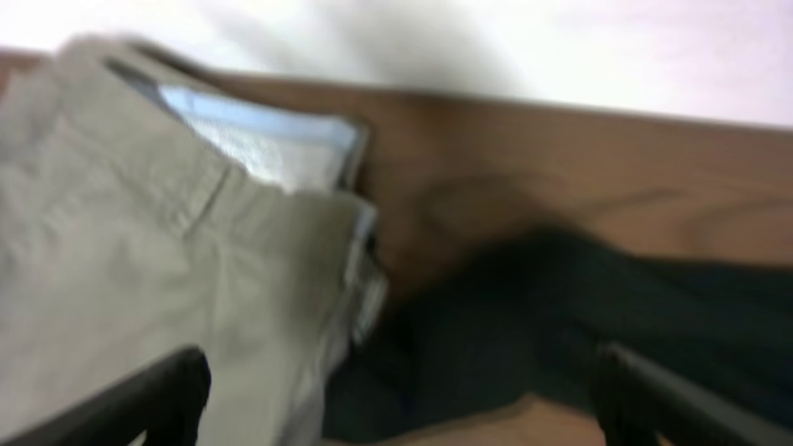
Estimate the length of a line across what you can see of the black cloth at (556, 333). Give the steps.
True size ≈ 11.5 cm
Edges: (553, 229), (559, 400)
Size in the image = sqrt((559 - 553)^2 + (400 - 229)^2) = 171 px
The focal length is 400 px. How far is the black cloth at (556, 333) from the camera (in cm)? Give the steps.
Distance = focal length * true size / size in the image = 400 * 11.5 / 171 = 26.9 cm
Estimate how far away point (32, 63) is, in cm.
32.5
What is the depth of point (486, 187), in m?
0.30
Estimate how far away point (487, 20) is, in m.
0.26
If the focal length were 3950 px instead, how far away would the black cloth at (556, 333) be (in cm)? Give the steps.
Distance = focal length * true size / size in the image = 3950 * 11.5 / 171 = 265.6 cm
